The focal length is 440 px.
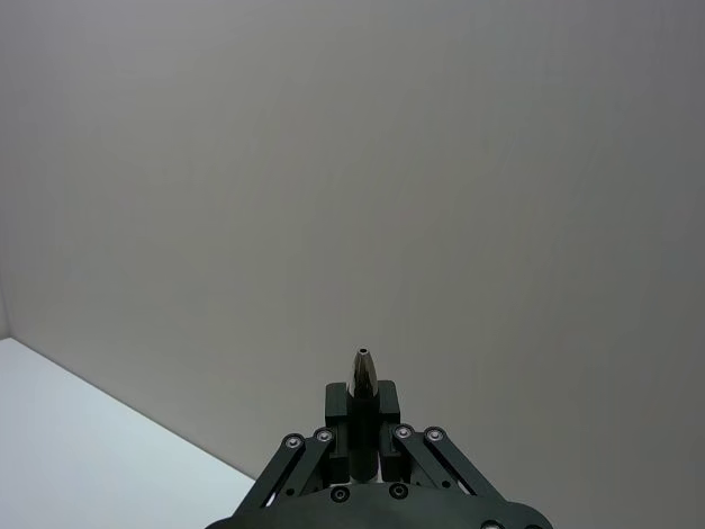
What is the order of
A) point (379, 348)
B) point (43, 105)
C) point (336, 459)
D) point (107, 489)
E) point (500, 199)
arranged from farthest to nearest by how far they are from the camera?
point (43, 105), point (107, 489), point (379, 348), point (500, 199), point (336, 459)

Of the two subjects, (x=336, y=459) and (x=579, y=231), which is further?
(x=579, y=231)

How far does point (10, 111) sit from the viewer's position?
1.960 ft

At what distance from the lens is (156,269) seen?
1.625 feet

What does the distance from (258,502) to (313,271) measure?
10.66 inches

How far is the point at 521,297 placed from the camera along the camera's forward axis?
0.896 ft

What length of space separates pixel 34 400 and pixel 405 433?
1.971ft

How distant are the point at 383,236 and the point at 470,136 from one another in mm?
94

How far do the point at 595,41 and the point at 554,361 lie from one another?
179mm

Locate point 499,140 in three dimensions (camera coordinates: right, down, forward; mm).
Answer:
(87, -73, 260)

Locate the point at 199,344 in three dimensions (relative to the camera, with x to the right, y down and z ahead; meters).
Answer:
(-0.171, 0.090, 0.493)

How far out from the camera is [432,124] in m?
0.284

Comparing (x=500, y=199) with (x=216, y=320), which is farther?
(x=216, y=320)

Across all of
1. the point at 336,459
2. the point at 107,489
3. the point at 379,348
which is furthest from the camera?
the point at 107,489

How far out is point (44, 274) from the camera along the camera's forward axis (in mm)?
645

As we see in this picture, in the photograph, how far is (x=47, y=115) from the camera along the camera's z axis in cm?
54.3

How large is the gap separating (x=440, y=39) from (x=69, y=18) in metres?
0.437

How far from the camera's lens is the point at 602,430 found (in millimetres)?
262

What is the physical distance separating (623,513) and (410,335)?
0.168 m

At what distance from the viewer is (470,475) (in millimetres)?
119

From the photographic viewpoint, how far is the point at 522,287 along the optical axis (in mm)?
271

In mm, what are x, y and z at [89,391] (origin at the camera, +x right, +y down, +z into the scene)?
(-344, 165, 574)
